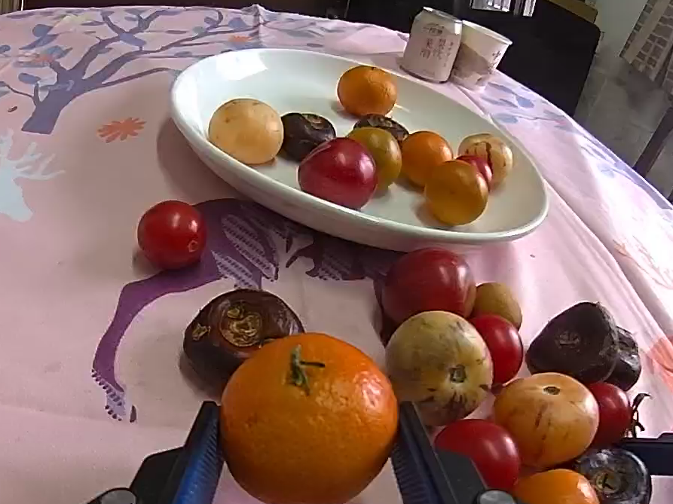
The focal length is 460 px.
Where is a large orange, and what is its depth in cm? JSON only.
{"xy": [306, 407], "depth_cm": 9.9}
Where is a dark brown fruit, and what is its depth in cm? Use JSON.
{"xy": [235, 322], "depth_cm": 16.0}
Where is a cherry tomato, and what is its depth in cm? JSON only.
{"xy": [172, 234], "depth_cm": 18.5}
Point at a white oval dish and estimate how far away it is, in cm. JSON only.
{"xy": [289, 80], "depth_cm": 35.0}
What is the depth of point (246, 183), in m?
0.212
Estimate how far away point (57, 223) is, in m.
0.203
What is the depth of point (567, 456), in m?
0.143
